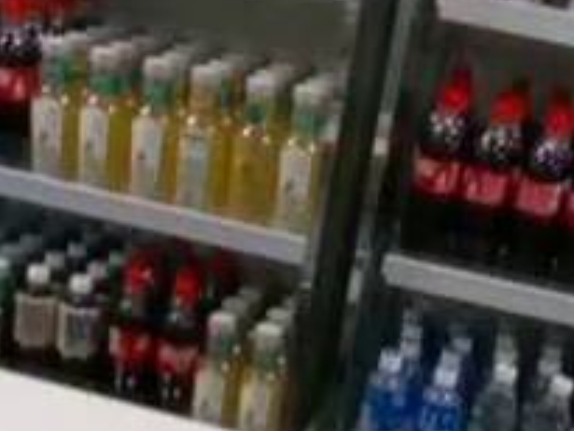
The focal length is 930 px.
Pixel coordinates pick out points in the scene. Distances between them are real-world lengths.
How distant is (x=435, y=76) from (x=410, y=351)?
0.394m

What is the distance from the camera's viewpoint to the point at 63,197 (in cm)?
136.5

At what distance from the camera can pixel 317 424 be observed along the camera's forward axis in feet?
4.376

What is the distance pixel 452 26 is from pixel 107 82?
502 millimetres

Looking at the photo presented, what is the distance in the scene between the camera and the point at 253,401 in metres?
1.361

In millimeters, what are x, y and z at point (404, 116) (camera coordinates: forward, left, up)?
(1185, -152, 123)

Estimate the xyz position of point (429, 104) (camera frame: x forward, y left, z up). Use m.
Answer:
(1.238, -0.192, 0.144)

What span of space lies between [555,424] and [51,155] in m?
0.810

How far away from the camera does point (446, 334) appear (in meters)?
1.443

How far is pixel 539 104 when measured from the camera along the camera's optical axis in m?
1.455

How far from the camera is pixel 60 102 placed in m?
1.380

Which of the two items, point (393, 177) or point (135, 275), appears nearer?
point (393, 177)

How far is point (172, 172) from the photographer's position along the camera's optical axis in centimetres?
136.0

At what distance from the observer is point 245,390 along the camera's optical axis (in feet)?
4.477

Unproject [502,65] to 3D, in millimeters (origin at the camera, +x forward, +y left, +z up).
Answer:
(1459, -341, 232)

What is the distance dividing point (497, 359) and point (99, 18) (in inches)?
33.29

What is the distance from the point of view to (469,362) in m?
1.359

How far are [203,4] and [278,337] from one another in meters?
0.587

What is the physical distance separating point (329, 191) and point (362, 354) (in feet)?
0.882
